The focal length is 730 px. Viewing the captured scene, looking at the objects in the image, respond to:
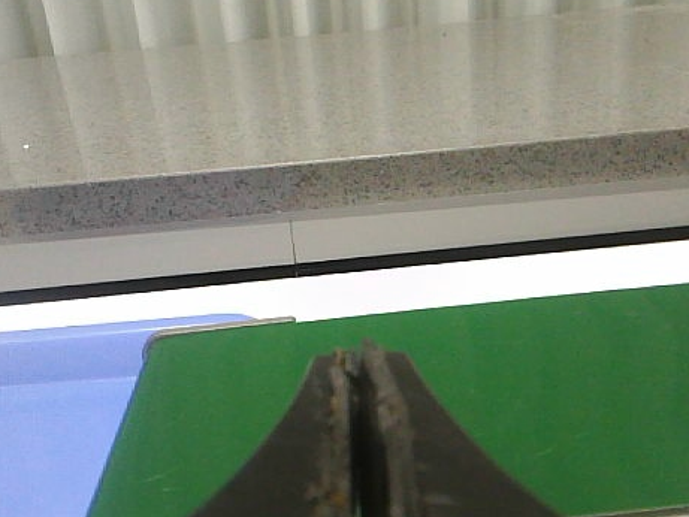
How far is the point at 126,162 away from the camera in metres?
0.575

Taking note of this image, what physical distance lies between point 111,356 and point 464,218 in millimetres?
276

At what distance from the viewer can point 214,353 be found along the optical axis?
0.360 meters

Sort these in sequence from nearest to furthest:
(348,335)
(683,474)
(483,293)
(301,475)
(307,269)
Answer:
1. (301,475)
2. (683,474)
3. (348,335)
4. (483,293)
5. (307,269)

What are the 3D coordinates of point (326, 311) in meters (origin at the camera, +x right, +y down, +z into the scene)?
(-0.013, 0.038, 0.521)

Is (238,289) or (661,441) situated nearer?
(661,441)

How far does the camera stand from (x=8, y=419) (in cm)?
43.7

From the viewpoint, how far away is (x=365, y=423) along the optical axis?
0.108 metres

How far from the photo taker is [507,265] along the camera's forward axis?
0.549 meters

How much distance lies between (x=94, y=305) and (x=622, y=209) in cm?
41.5

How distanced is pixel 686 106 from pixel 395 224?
0.827 feet

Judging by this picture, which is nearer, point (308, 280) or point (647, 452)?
point (647, 452)

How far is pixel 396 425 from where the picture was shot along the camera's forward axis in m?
0.091

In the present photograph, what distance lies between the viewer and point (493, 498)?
0.075m

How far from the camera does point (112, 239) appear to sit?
1.857 feet

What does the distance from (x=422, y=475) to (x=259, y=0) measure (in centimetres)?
102.7

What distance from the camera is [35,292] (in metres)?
0.583

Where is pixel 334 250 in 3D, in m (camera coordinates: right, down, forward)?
(-0.008, -0.007, 0.578)

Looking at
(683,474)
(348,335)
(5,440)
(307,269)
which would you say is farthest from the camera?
(307,269)

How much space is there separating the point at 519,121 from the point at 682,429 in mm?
353

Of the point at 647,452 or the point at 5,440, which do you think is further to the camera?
the point at 5,440

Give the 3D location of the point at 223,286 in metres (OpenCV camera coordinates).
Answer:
(-0.094, 0.021, 0.573)

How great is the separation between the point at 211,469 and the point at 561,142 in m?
0.369
